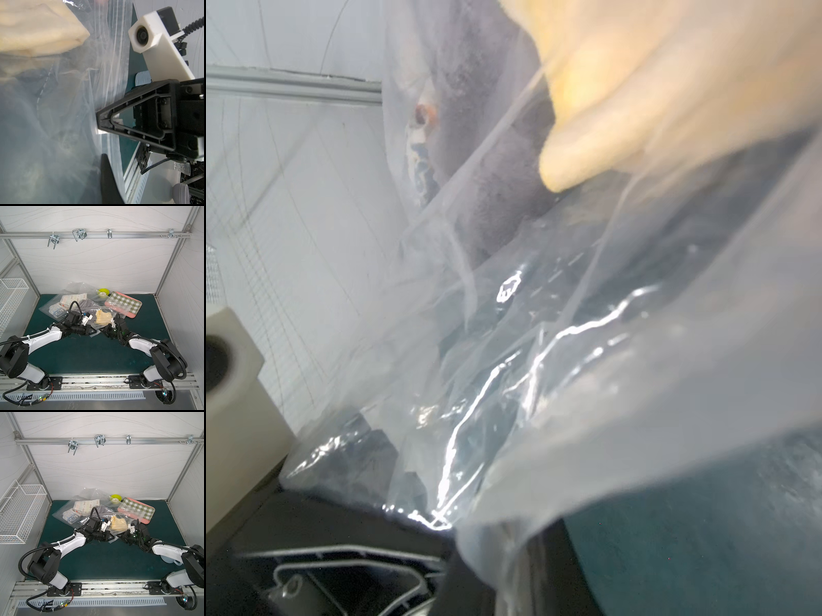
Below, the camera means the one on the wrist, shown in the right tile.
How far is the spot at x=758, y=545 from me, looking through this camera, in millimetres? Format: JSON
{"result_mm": 151}
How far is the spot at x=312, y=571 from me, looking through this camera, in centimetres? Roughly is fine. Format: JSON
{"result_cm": 11}
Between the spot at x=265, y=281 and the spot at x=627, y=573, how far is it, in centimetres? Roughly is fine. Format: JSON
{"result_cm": 66}
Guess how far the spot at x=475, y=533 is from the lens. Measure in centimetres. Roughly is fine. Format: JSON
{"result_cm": 7}
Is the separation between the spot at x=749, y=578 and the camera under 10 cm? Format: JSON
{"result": false}
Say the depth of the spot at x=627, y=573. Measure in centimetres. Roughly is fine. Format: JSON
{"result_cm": 22}
